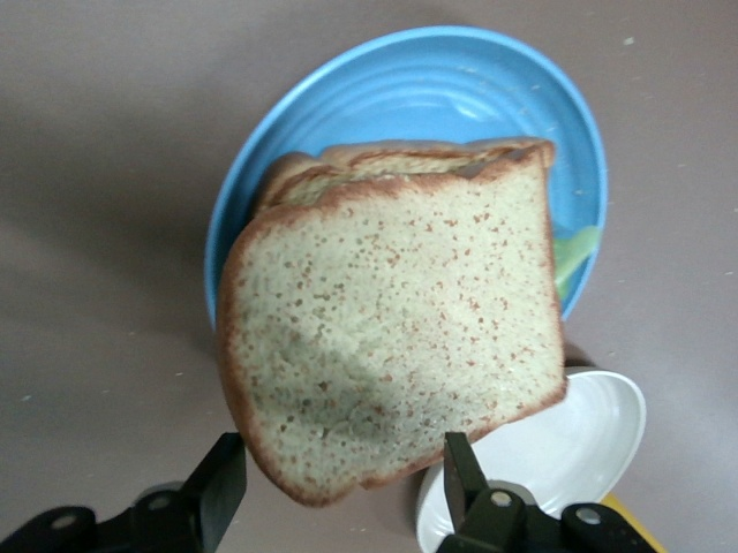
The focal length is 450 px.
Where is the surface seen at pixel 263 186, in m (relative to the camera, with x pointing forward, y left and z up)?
(0.169, 0.041, 0.036)

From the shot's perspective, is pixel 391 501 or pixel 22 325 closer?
pixel 22 325

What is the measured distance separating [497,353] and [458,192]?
0.221 ft

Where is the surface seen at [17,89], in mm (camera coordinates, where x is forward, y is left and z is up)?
(145, 116, 63)

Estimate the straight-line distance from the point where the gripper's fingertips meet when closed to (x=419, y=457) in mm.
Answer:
33

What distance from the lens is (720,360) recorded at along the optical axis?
0.407 meters

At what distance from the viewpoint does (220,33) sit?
0.158 metres

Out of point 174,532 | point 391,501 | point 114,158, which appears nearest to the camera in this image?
point 174,532

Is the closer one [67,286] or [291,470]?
[291,470]

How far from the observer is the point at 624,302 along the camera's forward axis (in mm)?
315

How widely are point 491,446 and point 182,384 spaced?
22.5cm

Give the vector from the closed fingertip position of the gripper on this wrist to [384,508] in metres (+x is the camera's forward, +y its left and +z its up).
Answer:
(0.158, -0.019, -0.103)

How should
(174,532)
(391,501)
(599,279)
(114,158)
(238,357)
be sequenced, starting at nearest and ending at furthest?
(174,532) < (238,357) < (114,158) < (599,279) < (391,501)

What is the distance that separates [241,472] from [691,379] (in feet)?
1.376

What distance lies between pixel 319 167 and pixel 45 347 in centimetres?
13.8

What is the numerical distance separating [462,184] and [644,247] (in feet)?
0.651

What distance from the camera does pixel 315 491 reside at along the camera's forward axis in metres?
0.157

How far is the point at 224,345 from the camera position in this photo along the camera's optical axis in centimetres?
14.1

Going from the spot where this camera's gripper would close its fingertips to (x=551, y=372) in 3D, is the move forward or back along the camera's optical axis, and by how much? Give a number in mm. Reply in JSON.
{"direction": "forward", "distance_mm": 30}

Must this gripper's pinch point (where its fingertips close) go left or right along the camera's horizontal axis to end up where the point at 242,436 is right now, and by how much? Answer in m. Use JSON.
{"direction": "left", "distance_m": 0.033}

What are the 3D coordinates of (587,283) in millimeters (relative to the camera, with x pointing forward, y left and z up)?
(291, -140, -2)

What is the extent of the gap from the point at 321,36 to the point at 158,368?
0.531 feet

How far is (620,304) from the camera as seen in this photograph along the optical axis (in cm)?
31.4

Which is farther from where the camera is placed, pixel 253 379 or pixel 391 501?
pixel 391 501

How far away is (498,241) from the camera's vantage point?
0.174 m

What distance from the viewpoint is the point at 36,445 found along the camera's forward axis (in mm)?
204

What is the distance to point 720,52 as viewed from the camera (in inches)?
9.57
